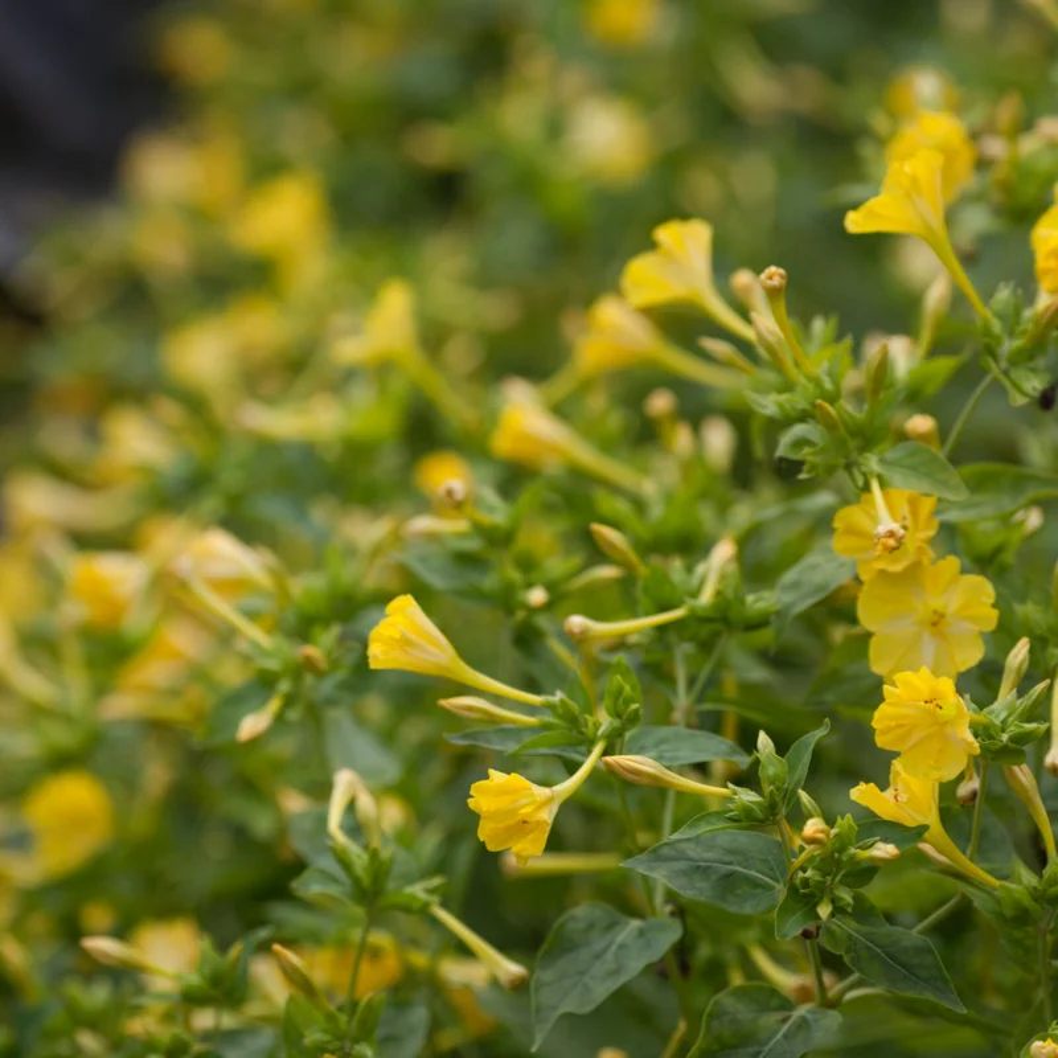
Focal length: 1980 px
Operator: how far away is the flower bud at 486,712 from the camera in this shot
[1] 474 millimetres [2] 287 millimetres
Robot: 1
Operator: The elongated flower tube at 427,651: how long?
[1] 13 millimetres [2] 44 millimetres [3] 29 millimetres [4] 19 millimetres
Robot: 2
Operator: How wide should I open the fingers to get around the flower bud at 486,712?
Robot: 4 millimetres
Operator: real length of the unopened bud at 657,775?
[1] 16 millimetres [2] 59 millimetres [3] 30 millimetres [4] 8 millimetres
Robot: 3
Operator: Please work out how wide the yellow trumpet flower at 926,725 is.
[1] 234 millimetres [2] 25 millimetres [3] 112 millimetres [4] 53 millimetres
Robot: 2
Operator: How far away from the viewer does the elongated flower tube at 427,651 sit?
[1] 303 millimetres [2] 488 millimetres
Robot: 2
